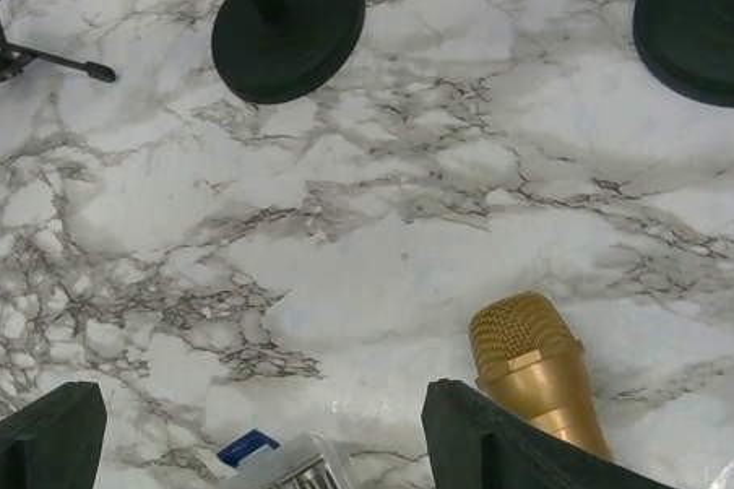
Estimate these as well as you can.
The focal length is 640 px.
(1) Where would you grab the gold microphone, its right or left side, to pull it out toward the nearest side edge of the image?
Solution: right
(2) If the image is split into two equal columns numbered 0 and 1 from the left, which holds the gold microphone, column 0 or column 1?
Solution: column 1
